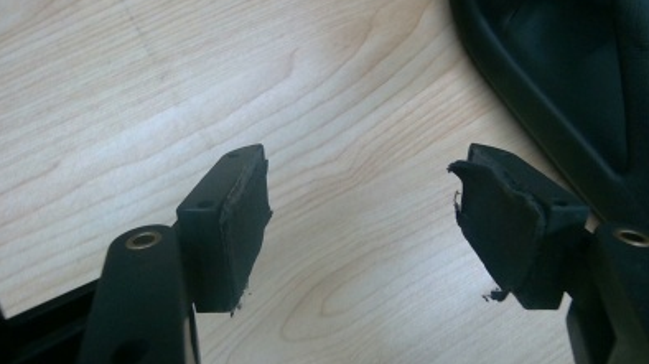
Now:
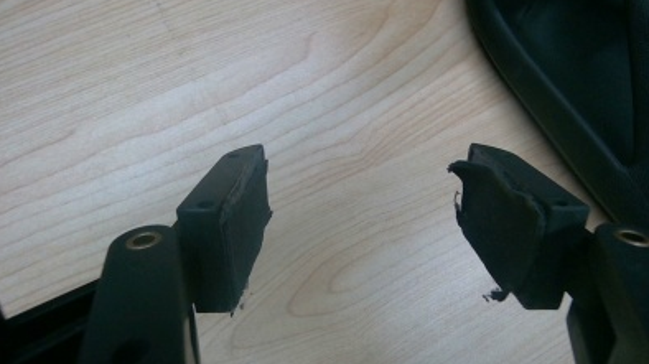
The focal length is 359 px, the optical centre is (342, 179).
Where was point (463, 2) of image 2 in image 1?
[449, 8]
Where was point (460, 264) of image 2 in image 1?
[454, 280]
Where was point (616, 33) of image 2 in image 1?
[607, 35]
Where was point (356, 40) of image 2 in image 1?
[340, 54]
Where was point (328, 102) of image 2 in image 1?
[314, 120]
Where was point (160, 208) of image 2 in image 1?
hidden
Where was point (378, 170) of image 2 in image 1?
[367, 188]
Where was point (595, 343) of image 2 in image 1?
on the gripper
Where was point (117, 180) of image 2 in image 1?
[104, 211]
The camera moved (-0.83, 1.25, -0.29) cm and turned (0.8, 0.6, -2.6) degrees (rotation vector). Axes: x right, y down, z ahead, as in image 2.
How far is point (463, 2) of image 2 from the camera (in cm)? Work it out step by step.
Match in image 1: (449, 8)
Lens distortion: small
Corrected for the turn = (449, 8) rotated by (-0.8, -0.6, 2.6) degrees = (452, 20)
Parallax in y = 20 − 2 = 18 px
Pixels from centre = 20 − 179 = -159 px
Depth = (focal length × move down − pixels from centre × move ahead) ÷ parallax = (359 × 1.25 − (-159) × (-0.29)) ÷ 18 = (448.75 − 46.11) ÷ 18 = 402.64 ÷ 18 = 22.4 cm
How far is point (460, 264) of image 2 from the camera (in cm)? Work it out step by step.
Match in image 1: (454, 280)
Lens distortion: small
Corrected for the turn = (454, 280) rotated by (-0.8, -0.6, 2.6) degrees = (446, 290)
Parallax in y = 290 − 264 = 26 px
Pixels from centre = 290 − 179 = 111 px
Depth = (focal length × move down − pixels from centre × move ahead) ÷ parallax = (359 × 1.25 − 111 × (-0.29)) ÷ 26 = (448.75 − (-32.19)) ÷ 26 = 480.94 ÷ 26 = 18.5 cm
